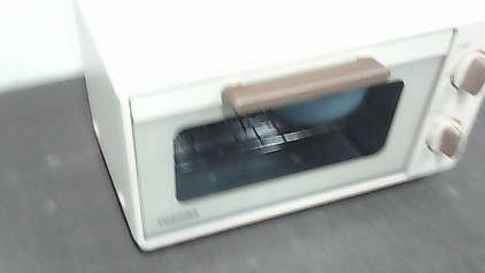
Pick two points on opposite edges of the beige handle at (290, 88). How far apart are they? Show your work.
True span ≈ 13.1 cm
Edges: (224, 103), (386, 68)
Apparent span = sqrt((386 - 224)^2 + (103 - 68)^2) = 166 px
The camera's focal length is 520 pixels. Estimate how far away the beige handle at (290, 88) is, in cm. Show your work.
Depth = focal length * true span / apparent span = 520 * 13.1 / 166 = 41.0 cm
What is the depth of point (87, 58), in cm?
51.9
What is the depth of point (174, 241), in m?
0.509
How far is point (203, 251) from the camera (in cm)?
53.0
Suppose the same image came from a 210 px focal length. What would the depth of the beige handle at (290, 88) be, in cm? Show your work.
Depth = focal length * true span / apparent span = 210 * 13.1 / 166 = 16.6 cm
